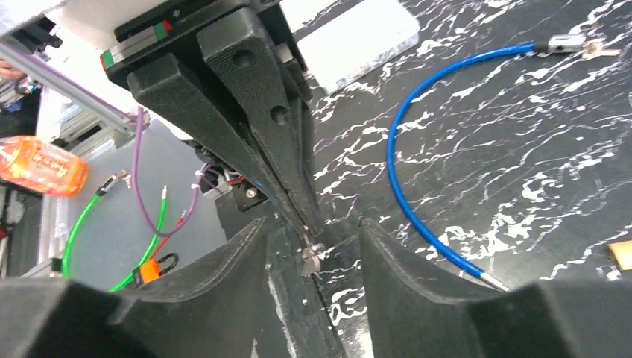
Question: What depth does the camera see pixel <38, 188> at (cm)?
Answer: 71.7 centimeters.

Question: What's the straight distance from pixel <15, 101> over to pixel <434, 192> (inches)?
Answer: 51.9 inches.

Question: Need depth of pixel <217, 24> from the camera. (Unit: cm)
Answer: 11.4 centimeters.

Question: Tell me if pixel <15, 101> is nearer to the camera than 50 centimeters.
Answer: No.

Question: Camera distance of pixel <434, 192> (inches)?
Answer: 18.5 inches.

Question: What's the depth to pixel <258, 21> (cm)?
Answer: 11.9 centimeters.

